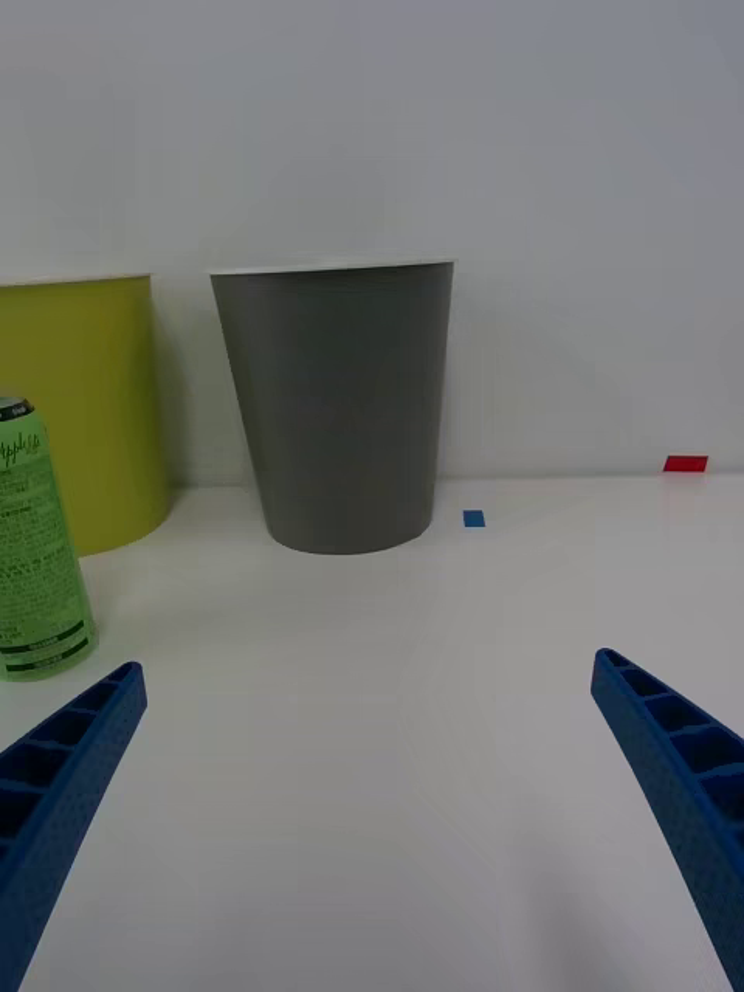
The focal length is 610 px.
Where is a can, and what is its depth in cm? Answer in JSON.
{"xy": [45, 611], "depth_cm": 36.1}
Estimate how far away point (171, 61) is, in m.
0.532
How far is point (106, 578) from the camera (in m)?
0.497
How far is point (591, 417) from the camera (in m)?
0.652
